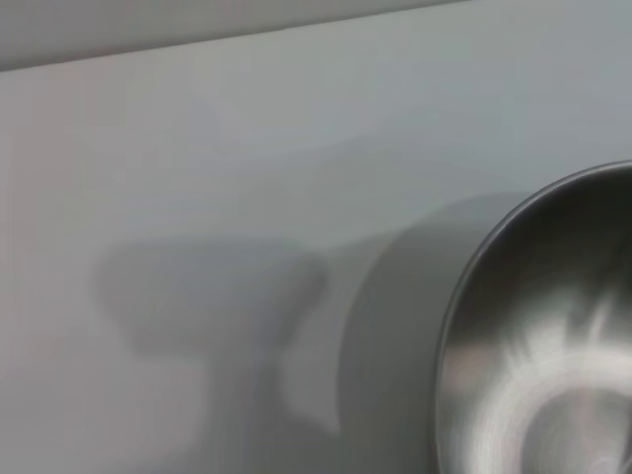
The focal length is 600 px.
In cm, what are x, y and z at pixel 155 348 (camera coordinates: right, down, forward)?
(-6.4, 4.5, 25.1)

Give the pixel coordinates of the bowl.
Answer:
(538, 336)

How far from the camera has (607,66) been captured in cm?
36.0

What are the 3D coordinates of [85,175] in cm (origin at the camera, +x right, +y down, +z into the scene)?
(-10.5, -3.0, 28.4)

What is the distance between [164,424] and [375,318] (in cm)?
9.9

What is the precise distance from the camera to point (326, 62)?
1.099 ft

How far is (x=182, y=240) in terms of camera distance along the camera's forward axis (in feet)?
0.90

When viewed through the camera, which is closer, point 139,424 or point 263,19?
point 139,424

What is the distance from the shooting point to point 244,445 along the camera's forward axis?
0.785 feet

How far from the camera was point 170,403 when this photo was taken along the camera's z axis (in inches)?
9.54

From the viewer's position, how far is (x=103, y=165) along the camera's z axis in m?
0.29

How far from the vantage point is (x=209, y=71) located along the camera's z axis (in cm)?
32.0

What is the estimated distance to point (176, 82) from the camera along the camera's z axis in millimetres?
314

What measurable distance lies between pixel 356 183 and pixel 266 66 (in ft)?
0.28

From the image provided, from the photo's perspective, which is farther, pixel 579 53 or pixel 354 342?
pixel 579 53

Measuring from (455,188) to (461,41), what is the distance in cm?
10.4

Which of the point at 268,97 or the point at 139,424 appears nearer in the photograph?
the point at 139,424

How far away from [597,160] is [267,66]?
185mm
